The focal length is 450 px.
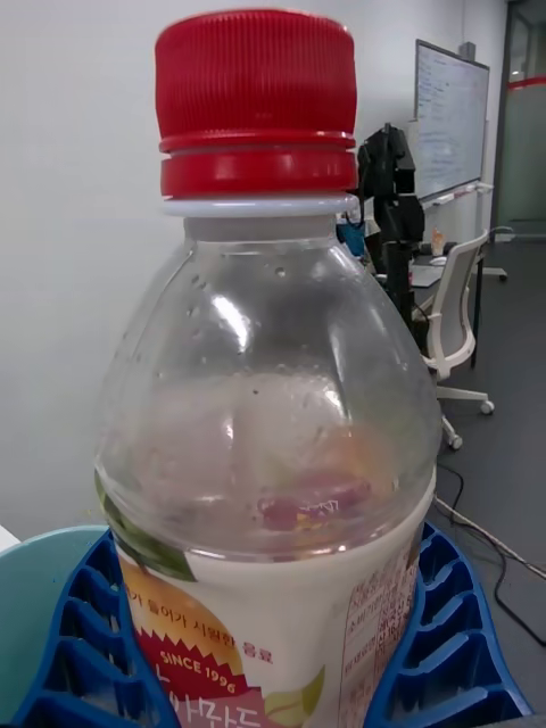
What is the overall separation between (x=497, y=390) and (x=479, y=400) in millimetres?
220

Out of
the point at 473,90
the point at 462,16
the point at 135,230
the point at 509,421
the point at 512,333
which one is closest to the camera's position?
the point at 135,230

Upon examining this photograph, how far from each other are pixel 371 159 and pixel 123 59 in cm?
129.5

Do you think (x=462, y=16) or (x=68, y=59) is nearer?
(x=68, y=59)

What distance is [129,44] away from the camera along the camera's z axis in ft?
4.739

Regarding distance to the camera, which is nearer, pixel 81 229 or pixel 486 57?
pixel 81 229

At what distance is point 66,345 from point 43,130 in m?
0.640

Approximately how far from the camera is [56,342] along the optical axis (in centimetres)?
142.6

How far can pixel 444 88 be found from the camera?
2.968 m

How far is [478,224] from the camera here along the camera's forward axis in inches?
169.92

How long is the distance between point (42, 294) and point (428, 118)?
2.639 meters

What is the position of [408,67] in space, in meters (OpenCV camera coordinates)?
(0.998, -2.132, 3.129)

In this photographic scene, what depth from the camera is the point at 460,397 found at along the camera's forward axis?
229.7 centimetres

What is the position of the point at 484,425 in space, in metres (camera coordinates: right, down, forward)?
(1.044, 0.282, 2.152)

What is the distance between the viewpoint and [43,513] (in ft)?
4.890

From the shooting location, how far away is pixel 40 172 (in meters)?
1.290

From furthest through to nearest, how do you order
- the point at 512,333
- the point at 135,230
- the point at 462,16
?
the point at 462,16
the point at 512,333
the point at 135,230

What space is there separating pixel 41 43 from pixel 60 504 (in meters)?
1.416

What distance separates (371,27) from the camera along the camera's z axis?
2625 millimetres

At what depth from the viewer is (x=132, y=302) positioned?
1.630 metres

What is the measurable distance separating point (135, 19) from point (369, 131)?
69.49 inches

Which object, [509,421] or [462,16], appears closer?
[509,421]

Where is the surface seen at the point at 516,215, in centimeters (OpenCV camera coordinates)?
(319.0, -195.5, 567.0)
